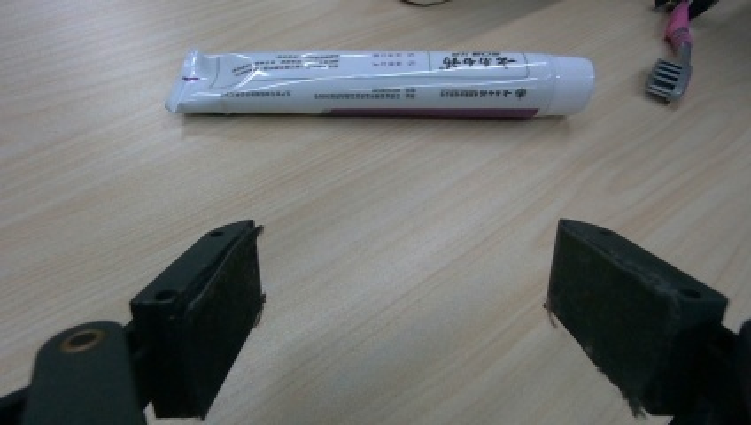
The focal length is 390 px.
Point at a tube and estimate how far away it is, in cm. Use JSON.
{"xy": [372, 84], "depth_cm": 17.6}
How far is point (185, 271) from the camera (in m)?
0.07
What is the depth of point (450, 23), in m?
0.25
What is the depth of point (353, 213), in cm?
15.7
